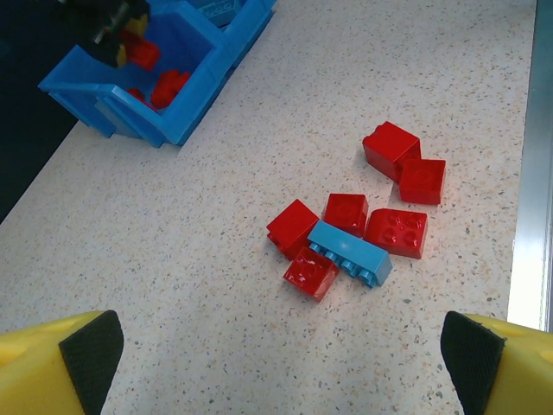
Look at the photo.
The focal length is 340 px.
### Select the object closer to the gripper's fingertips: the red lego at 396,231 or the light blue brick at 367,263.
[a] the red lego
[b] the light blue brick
b

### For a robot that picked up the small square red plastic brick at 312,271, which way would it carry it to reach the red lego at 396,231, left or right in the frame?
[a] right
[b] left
a

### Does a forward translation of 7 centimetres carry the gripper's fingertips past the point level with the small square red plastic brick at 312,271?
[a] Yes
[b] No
b

